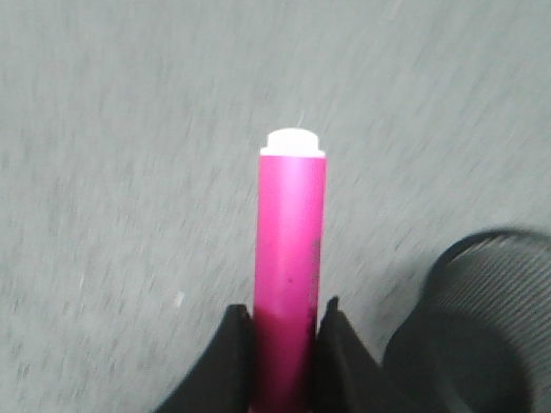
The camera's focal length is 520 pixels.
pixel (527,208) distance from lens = 0.331 m.
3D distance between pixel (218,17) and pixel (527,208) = 0.264 m.
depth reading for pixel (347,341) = 0.096 m.
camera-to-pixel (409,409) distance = 0.077 m.
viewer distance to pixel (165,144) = 0.348 m.
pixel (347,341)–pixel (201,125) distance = 0.280 m.
